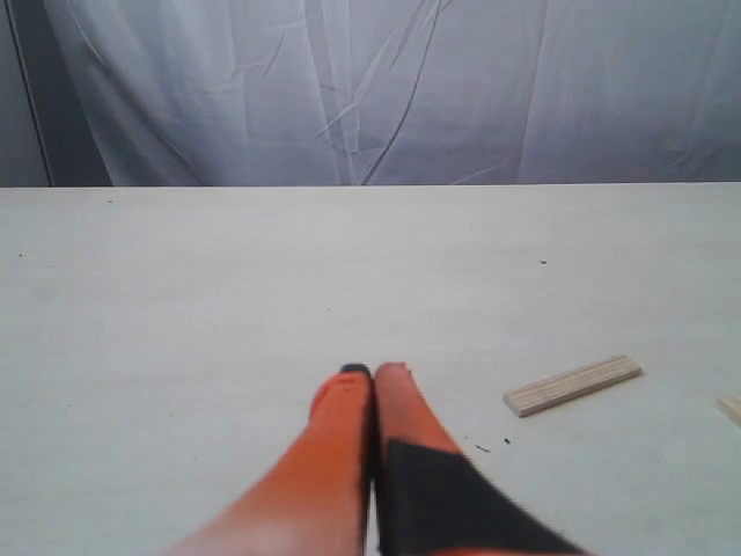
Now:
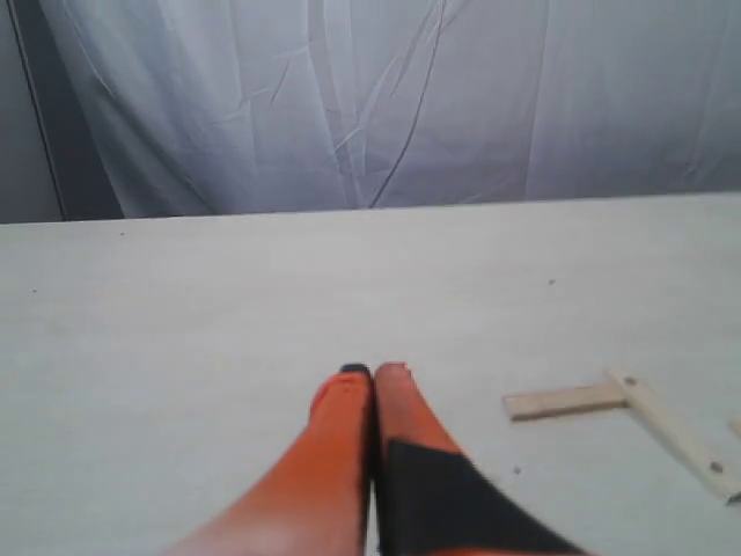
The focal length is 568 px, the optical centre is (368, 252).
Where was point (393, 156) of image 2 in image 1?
[387, 135]
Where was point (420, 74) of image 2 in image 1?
[419, 52]
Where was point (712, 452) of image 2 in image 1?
[702, 431]
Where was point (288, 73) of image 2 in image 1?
[284, 45]
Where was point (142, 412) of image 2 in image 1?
[133, 382]
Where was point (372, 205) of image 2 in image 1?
[364, 182]
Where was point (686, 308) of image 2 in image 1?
[677, 293]
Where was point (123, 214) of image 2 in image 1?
[111, 182]
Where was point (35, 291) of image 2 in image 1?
[21, 258]
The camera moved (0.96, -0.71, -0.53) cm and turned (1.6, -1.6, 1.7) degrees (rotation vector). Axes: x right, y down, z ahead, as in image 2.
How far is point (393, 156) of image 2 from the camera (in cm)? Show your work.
Same point in image 1: (387, 135)
Lens distortion: small
Without the rotation = (387, 135) rotated by (-1.6, 1.6, -1.7) degrees = (400, 151)
Disparity in x = 400 - 393 = 7 px, too small to triangulate
Estimated depth ≈ 81.0 cm
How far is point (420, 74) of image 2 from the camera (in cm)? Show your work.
Same point in image 1: (419, 52)
Lens distortion: small
Without the rotation = (419, 52) rotated by (-1.6, 1.6, -1.7) degrees = (429, 67)
Disparity in x = 429 - 420 = 9 px, too small to triangulate
Estimated depth ≈ 75.9 cm
